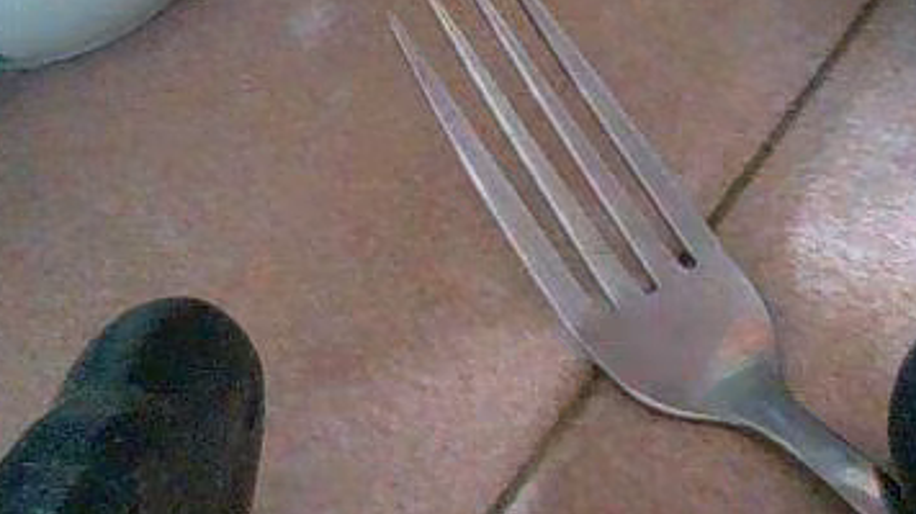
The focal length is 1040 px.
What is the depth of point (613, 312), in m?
0.128
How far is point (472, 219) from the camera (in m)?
0.141
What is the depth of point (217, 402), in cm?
8.8
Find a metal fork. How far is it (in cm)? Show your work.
Position in the image: (680, 335)
Edge pixels: (600, 367), (737, 267)
Apparent size = √((737 - 600)² + (367 - 267)²) = 170 px
Actual size ≈ 2.2 cm
Distance from the camera = focal length · actual size / apparent size = 1040 · 2.2 / 170 = 13.5 cm
